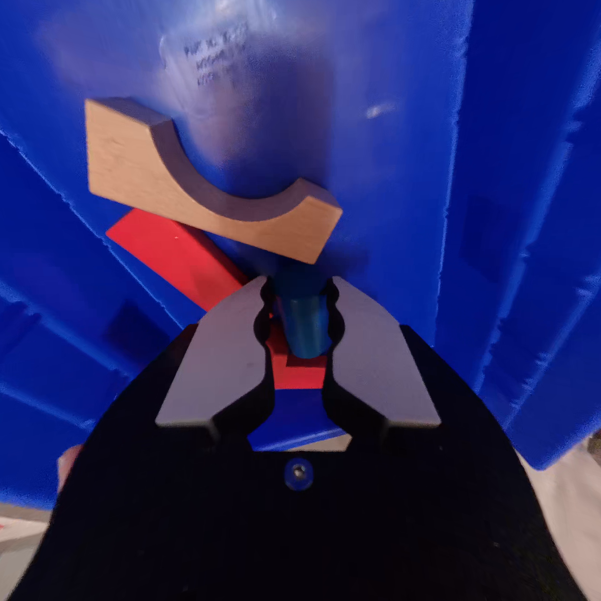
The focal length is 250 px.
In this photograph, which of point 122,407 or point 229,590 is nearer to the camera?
point 229,590

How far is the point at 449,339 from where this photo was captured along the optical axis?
0.198 m

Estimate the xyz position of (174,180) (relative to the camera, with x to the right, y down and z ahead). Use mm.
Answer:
(-46, -43, 91)

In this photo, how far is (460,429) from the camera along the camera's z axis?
0.060 metres

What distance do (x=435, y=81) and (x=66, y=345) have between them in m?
0.189

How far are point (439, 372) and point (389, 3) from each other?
0.128 m

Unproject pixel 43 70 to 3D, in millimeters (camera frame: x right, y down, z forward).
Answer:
(-91, -82, 90)

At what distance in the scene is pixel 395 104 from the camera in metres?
0.109

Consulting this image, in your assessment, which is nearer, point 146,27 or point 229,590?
point 229,590

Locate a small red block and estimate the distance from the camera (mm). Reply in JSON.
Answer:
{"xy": [300, 374], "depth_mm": 206}

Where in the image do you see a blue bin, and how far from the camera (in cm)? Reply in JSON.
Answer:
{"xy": [520, 227], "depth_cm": 10.5}

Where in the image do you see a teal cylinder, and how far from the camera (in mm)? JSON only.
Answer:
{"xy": [304, 328], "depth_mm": 149}

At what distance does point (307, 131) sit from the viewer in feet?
0.366

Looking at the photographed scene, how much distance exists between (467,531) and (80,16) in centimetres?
17.0

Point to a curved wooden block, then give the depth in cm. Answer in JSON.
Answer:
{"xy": [182, 198], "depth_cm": 9.6}

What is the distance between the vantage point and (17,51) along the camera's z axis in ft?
0.282

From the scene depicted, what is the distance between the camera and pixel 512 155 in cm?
9.7

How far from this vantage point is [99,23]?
3.31 inches

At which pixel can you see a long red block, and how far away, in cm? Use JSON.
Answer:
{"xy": [175, 257], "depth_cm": 12.5}

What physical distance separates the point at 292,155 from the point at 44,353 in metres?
0.130

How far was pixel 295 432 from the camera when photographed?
0.212m

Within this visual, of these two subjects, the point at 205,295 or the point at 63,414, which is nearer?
the point at 63,414
